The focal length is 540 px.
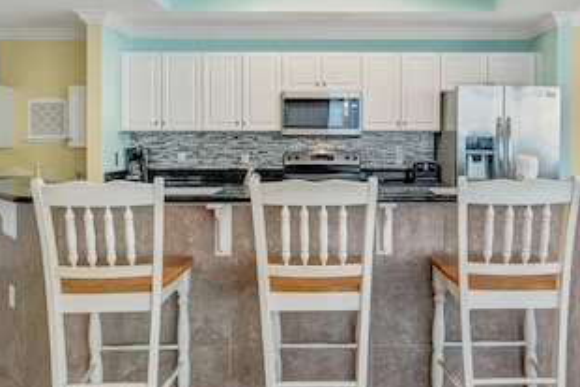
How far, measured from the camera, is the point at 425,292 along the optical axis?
8.28ft

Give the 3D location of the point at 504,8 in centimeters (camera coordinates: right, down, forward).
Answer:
(189, -163, 448)

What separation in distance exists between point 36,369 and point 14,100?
372 centimetres

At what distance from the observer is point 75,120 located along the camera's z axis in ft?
18.6

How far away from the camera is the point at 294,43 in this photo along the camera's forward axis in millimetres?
5424

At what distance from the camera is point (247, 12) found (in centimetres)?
477

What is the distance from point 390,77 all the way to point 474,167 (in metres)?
1.20

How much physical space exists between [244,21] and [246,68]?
1.47 feet

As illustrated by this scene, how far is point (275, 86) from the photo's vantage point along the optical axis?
5299 millimetres

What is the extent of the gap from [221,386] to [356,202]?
121cm

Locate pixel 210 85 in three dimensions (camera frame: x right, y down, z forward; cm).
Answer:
(-76, -108, 535)

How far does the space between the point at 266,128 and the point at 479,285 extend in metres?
3.58

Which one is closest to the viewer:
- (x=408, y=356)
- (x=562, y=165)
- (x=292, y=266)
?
(x=292, y=266)

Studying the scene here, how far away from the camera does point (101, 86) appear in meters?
4.97

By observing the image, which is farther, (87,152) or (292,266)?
(87,152)

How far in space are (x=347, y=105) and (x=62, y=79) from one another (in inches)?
116

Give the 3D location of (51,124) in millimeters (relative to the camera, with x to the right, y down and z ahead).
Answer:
(-2391, -730, 5750)

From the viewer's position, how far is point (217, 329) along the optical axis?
261 cm

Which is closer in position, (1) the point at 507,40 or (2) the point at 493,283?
(2) the point at 493,283

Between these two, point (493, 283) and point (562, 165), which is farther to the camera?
point (562, 165)

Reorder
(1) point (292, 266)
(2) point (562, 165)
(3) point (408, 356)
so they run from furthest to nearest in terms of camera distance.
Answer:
(2) point (562, 165)
(3) point (408, 356)
(1) point (292, 266)

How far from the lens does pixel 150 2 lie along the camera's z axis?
4543 millimetres

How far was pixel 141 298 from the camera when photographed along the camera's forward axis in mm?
2117
